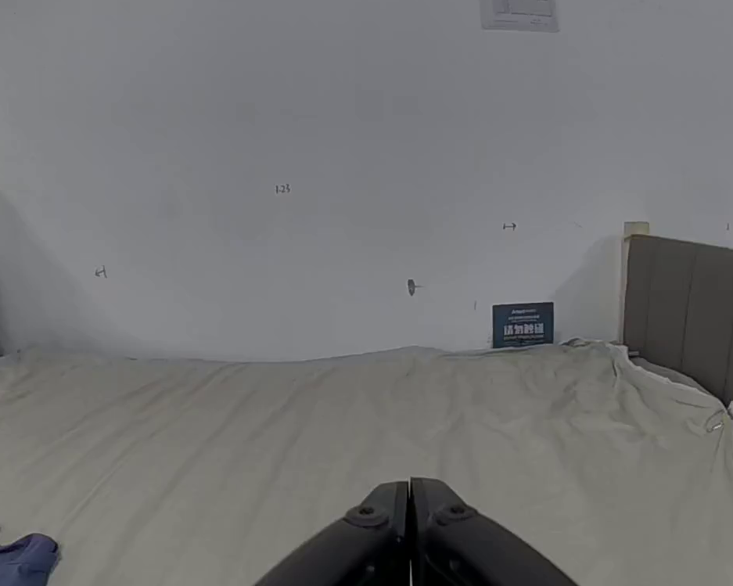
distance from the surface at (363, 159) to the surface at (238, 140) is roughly 355 millimetres
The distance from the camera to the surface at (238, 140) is 1163 millimetres.
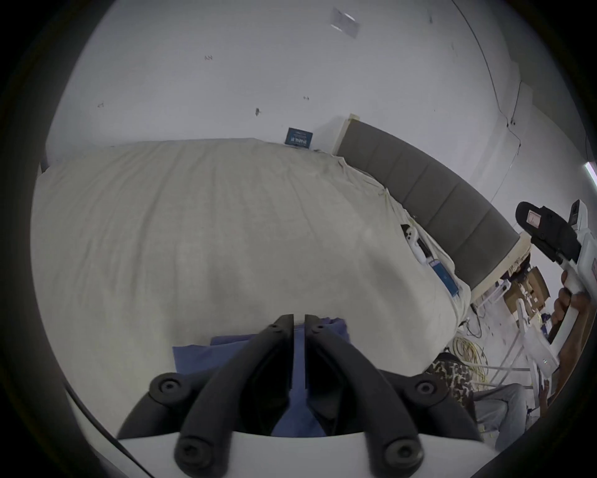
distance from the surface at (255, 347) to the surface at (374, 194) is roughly 799 millimetres
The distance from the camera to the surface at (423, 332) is 307 millimetres.
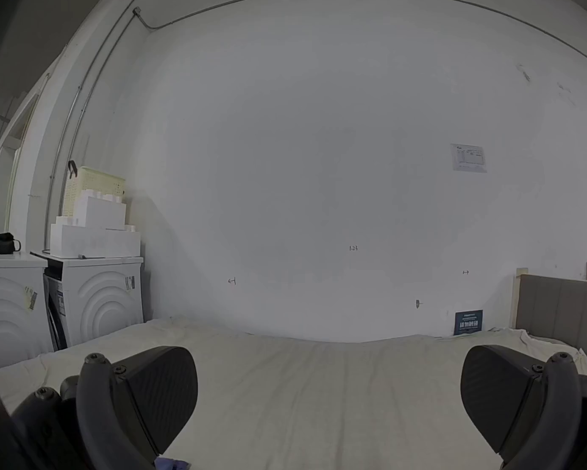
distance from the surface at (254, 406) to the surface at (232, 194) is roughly 1051 millimetres
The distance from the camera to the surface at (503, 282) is 951 millimetres.
